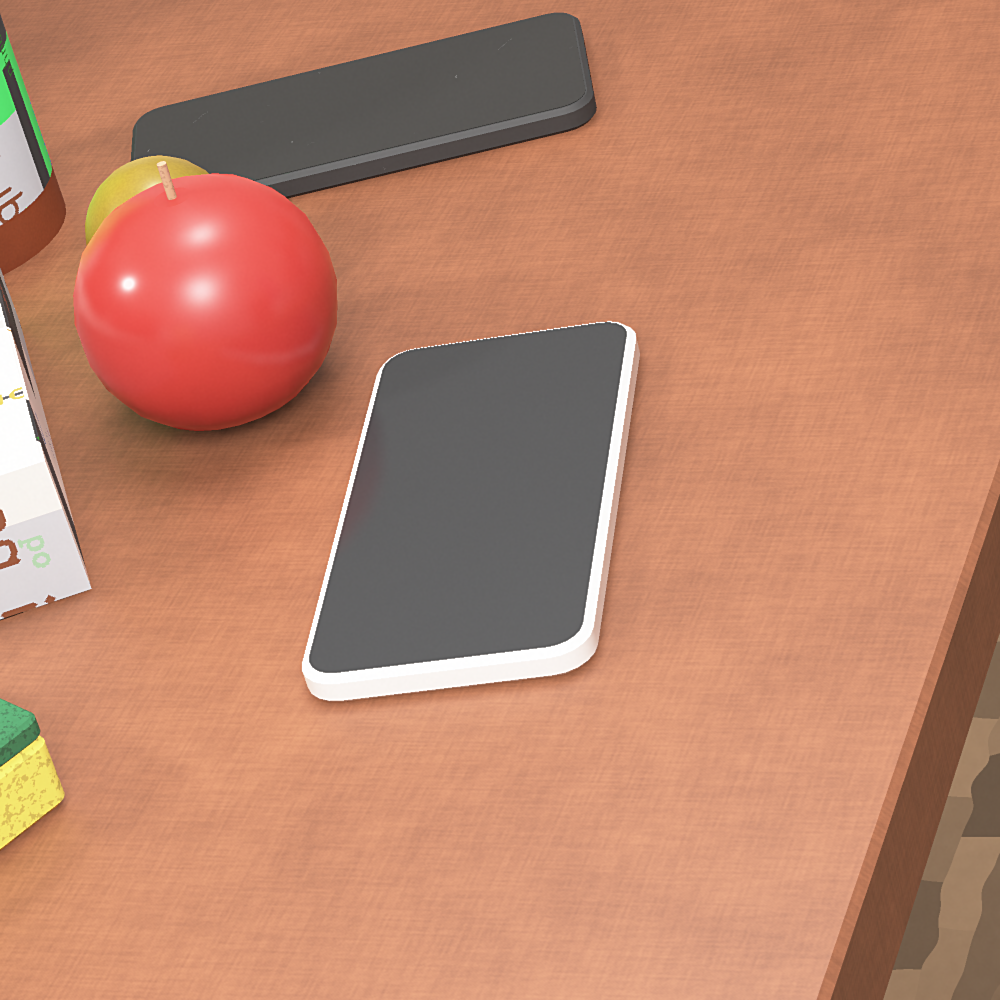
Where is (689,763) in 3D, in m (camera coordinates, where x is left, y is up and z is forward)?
(-0.042, -0.058, 0.763)

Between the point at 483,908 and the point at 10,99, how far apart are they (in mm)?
378

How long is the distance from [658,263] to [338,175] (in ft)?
0.407

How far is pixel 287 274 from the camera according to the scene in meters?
0.896

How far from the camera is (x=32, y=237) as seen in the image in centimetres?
103.7

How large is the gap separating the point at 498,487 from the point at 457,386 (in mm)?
53

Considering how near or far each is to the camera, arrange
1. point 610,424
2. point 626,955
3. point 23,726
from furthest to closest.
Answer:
point 610,424 → point 23,726 → point 626,955

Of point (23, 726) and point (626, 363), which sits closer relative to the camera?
point (23, 726)

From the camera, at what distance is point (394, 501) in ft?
2.834

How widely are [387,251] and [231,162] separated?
0.252ft

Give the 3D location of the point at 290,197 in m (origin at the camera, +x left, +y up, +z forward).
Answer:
(0.062, 0.090, 1.031)

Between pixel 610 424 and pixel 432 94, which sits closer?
pixel 610 424

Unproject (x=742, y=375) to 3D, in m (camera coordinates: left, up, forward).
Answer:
(-0.062, 0.032, 0.891)

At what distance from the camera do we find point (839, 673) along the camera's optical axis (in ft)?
2.550

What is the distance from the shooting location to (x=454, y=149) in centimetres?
102.5

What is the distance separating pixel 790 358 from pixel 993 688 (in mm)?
1001

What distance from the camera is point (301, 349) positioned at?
903mm

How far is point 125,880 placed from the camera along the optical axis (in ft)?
2.543

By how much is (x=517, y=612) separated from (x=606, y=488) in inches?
2.00

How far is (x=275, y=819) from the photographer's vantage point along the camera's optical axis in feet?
2.562

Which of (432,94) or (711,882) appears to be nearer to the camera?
(711,882)

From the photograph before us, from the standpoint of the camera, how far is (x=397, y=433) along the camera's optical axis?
890mm

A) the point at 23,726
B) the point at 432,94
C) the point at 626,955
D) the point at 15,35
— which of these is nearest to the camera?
the point at 626,955
